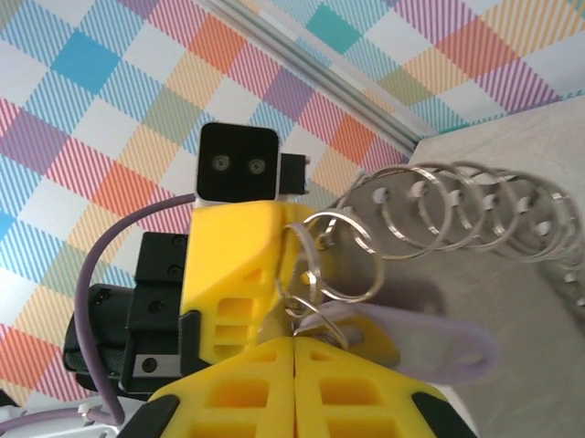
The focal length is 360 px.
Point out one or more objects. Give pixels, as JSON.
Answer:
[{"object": "lilac-headed key", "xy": [439, 345]}]

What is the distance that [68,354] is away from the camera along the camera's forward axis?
0.20 meters

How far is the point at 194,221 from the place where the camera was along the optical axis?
0.11 meters

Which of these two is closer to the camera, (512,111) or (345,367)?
(345,367)

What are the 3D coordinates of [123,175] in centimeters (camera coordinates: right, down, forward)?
(-31.3, -8.5, 68.1)

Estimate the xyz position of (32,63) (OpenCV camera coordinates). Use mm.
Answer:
(-455, -279, 633)

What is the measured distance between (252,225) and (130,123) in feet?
2.24

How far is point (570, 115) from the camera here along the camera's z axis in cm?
47.2

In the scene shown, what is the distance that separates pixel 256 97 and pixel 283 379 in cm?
74.2

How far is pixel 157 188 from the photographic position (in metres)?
0.70

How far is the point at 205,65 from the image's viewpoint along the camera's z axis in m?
0.72

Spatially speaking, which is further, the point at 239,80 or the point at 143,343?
the point at 239,80

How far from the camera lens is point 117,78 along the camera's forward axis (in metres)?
0.67

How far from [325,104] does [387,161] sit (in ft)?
0.64

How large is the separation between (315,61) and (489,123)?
14.28 inches

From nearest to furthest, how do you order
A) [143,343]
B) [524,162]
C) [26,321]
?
[143,343], [524,162], [26,321]

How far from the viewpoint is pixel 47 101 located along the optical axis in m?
0.64

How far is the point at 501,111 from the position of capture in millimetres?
608
